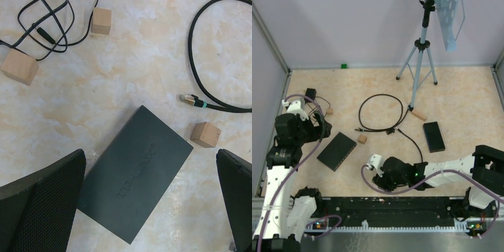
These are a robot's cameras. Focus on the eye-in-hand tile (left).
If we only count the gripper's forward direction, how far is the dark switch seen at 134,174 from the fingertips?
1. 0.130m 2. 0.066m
2

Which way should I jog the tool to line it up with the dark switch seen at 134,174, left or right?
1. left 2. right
1

